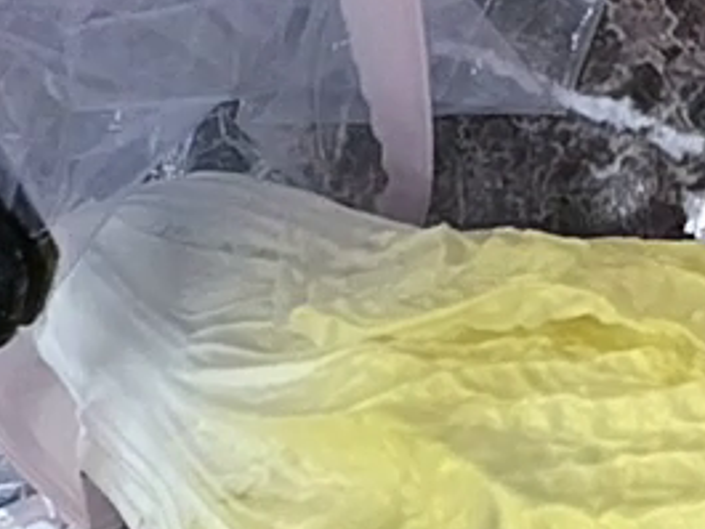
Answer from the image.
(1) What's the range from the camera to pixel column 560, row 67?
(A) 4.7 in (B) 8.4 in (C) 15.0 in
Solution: (B)
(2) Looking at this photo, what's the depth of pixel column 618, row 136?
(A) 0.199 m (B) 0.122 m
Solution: (A)
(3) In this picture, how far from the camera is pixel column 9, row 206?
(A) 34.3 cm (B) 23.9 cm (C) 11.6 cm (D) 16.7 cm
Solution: (C)
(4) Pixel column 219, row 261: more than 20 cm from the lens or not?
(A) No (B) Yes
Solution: (A)
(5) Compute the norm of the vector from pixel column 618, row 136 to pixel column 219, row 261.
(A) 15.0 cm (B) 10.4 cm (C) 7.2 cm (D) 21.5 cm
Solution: (B)
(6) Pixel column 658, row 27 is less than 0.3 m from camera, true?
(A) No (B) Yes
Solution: (B)
